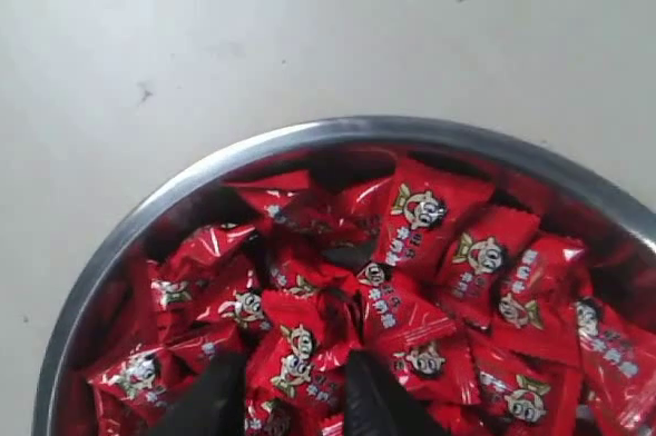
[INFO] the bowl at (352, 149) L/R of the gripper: right
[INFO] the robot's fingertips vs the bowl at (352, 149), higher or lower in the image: lower
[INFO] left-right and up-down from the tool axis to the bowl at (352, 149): right 0.7 inches / up 1.6 inches
